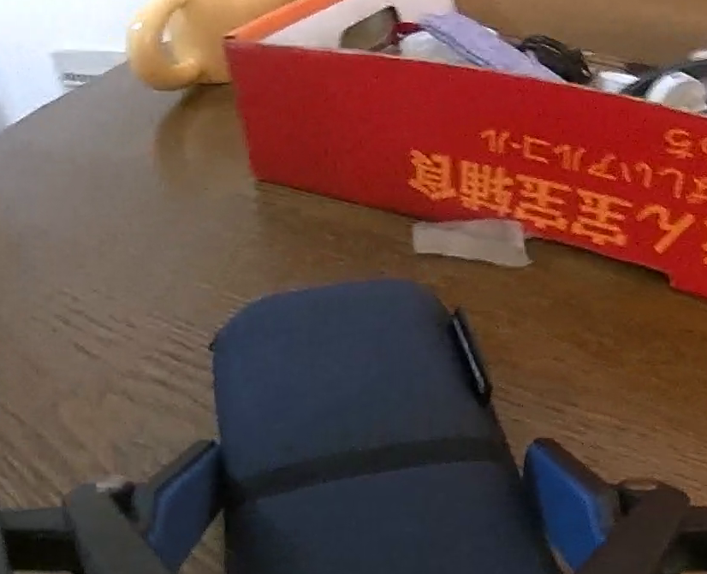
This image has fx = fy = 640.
Q1. which one is more distant the brown table at (31,302) or the dark blue pouch at (365,422)
A1. I think the brown table.

Q2. How far off is the dark blue pouch at (365,422) from the red cardboard box at (630,208) (inches)?
A2. Somewhere around 5.0 in.

Q3. Find the distance between the point at (135,254) and the brown table at (31,302). (in inches)
A3. About 2.0 in apart.

Q4. Along the viewing direction, how far away is the red cardboard box at (630,208) (inches)?
A4. That's 7.9 in.

